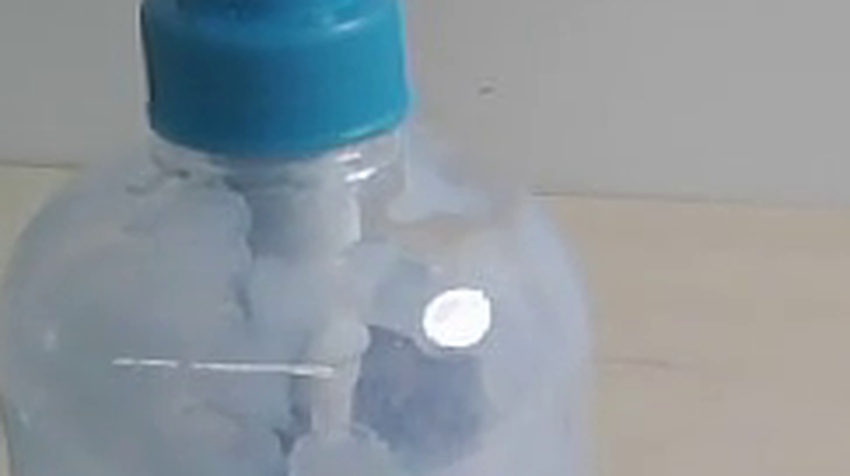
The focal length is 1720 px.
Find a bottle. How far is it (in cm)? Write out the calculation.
Position in the image: (292, 341)
Edges: (2, 393), (585, 364)
Span in pixels = √((585 - 2)² + (393 - 364)²) = 584 px
Actual span ≈ 8.5 cm
Depth = focal length · actual span / span in pixels = 1720 · 8.5 / 584 = 25.0 cm
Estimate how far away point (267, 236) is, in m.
0.231
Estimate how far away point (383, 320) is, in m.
0.232
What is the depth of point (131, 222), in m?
0.238
